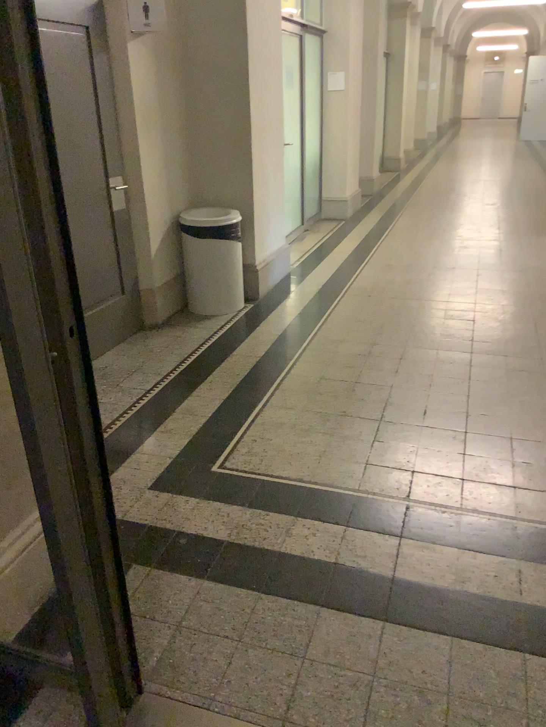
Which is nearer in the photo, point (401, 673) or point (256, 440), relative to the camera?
point (401, 673)

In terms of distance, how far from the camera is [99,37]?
11.4ft

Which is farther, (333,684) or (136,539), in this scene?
(136,539)

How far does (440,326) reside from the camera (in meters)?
4.17

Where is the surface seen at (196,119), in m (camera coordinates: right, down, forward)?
(-0.57, -1.77, 4.52)

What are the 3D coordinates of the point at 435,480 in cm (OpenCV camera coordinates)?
(68, 52, 252)

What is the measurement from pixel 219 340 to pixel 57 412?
115 inches

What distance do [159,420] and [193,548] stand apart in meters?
0.99

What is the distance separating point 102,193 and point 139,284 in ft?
2.15

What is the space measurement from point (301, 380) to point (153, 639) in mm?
1854

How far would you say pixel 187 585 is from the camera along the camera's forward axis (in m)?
2.00

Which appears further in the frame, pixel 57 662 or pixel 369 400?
pixel 369 400

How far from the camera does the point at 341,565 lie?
2072 millimetres

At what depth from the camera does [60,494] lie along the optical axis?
1172 mm

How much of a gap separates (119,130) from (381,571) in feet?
9.84

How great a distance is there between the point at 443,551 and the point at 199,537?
0.88m

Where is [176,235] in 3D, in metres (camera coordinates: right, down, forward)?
(-0.70, -0.88, 4.43)

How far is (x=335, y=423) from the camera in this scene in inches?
117

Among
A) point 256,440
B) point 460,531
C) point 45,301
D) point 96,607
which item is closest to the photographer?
point 45,301

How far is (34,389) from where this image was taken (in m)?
1.08

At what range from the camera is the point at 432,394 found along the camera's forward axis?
10.6 feet

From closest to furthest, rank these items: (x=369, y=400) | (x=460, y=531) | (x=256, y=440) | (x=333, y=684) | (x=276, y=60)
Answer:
(x=333, y=684) → (x=460, y=531) → (x=256, y=440) → (x=369, y=400) → (x=276, y=60)

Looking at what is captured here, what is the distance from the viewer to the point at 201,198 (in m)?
4.73
